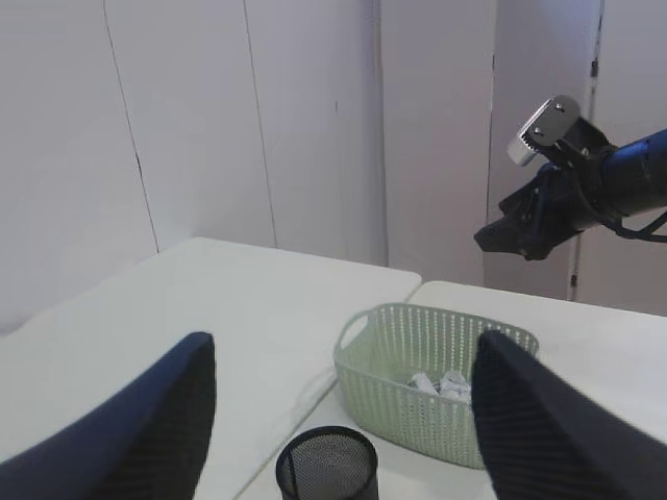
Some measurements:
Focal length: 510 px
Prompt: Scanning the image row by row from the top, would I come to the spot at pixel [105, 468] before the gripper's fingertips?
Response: no

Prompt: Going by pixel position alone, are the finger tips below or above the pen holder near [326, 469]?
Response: above

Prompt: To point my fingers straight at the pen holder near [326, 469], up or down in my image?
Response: down

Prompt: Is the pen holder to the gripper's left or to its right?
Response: left

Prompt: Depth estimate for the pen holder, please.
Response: 463 millimeters

